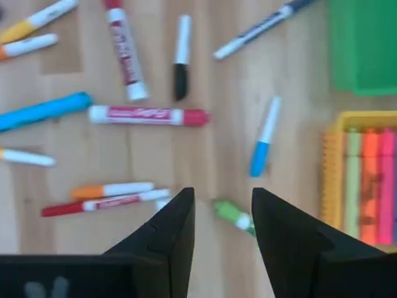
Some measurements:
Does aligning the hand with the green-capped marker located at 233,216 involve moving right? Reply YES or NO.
YES.
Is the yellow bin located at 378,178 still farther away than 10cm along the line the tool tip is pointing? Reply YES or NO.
YES.
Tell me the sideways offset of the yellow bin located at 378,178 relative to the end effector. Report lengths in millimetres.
176mm right to line up with the yellow bin located at 378,178.
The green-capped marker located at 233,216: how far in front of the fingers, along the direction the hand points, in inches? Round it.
6in or so.
